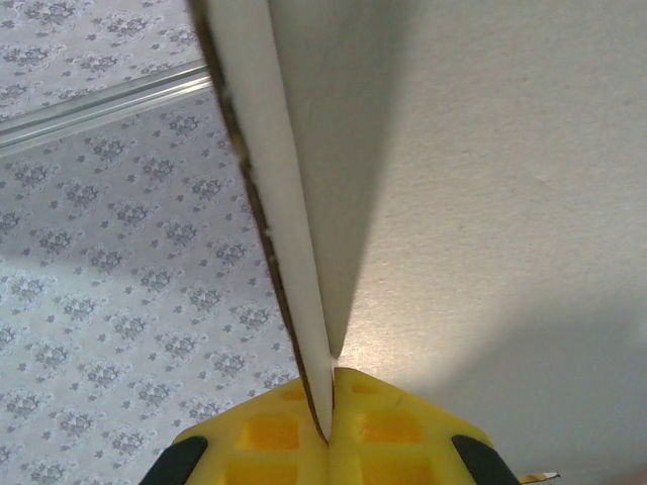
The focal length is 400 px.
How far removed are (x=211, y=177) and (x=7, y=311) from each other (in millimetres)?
390

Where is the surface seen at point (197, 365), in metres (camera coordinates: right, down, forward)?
(-0.210, 0.202, 0.650)

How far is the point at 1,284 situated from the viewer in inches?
24.75

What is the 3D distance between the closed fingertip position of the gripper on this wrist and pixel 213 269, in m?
0.597

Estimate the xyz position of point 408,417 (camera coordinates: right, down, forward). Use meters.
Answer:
(0.015, 0.031, 0.070)

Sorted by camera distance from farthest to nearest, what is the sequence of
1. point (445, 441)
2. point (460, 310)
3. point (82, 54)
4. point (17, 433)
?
point (17, 433) → point (82, 54) → point (460, 310) → point (445, 441)

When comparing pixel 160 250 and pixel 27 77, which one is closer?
pixel 27 77

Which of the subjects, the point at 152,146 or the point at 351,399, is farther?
the point at 152,146

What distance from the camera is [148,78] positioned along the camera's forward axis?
0.635 m

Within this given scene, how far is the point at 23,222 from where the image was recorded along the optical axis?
2.089 ft

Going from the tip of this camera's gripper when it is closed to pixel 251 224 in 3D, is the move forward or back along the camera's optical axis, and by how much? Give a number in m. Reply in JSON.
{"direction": "forward", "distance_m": 0.577}

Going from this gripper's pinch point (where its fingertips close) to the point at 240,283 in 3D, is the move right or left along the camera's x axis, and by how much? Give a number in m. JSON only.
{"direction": "left", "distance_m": 0.143}

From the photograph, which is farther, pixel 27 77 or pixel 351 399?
pixel 27 77

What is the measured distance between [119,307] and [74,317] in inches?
2.88

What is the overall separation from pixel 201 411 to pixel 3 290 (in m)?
0.374

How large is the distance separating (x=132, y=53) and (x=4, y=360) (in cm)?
52.0

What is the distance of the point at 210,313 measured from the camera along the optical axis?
65.6 centimetres

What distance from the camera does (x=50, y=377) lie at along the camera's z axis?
0.627 metres

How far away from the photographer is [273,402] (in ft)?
0.247

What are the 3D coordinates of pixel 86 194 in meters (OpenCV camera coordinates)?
(-0.394, -0.080, 0.648)

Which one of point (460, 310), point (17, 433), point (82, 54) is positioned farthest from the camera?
point (17, 433)

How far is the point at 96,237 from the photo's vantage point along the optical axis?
2.119 ft

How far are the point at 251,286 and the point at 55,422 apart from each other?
37.6cm

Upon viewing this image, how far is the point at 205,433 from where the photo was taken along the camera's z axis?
65 millimetres

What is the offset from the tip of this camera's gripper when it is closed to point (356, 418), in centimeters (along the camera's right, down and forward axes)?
(0.5, -0.4, -2.3)

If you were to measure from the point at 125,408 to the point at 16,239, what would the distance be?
32.7 centimetres

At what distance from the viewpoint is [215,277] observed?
25.99 inches
